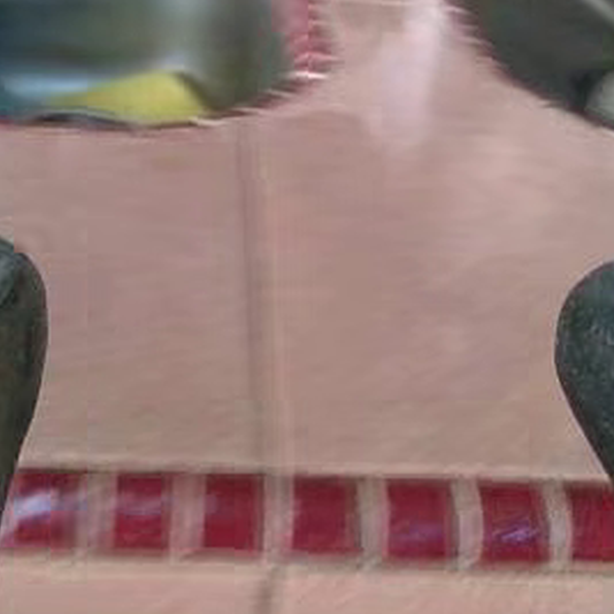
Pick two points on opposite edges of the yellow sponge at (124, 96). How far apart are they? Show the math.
Physical size ~ 10.1 cm
Endpoints: (54, 96), (201, 96)
Size in the image = 201 - 54 = 147 px
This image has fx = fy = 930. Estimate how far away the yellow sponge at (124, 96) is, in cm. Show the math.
Distance from the camera = focal length * physical size / size in the image = 930 * 10.1 / 147 = 63.9 cm
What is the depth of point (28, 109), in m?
0.619
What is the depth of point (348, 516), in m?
0.189
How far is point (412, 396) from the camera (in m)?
0.215
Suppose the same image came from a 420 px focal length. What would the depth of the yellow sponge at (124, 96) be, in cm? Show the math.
Distance from the camera = focal length * physical size / size in the image = 420 * 10.1 / 147 = 28.9 cm
